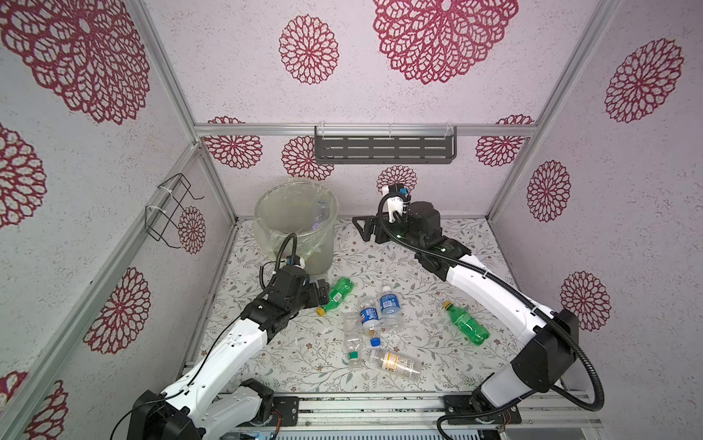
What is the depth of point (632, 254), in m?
0.660
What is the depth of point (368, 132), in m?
0.938
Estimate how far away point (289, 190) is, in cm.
96.0
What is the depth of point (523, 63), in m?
0.809
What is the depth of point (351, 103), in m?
0.895
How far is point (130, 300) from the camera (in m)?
0.700
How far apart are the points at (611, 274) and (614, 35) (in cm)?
61.9
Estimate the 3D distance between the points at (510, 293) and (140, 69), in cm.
103.8
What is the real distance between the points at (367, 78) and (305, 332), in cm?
82.5
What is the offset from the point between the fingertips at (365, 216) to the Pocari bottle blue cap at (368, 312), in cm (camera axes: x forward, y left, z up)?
12.4, -1.6, -29.9
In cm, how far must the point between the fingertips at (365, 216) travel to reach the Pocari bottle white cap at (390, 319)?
39.1
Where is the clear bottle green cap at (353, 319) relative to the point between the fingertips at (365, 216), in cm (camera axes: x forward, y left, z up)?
12.6, 3.2, -32.0
